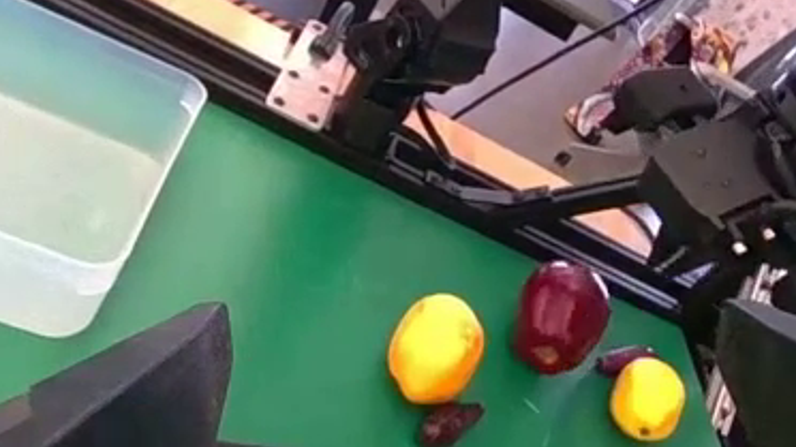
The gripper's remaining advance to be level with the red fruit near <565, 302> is 13.6 inches.
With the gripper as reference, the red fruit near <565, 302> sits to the right.
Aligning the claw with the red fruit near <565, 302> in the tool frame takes 3.9 inches right and 6.5 inches down.
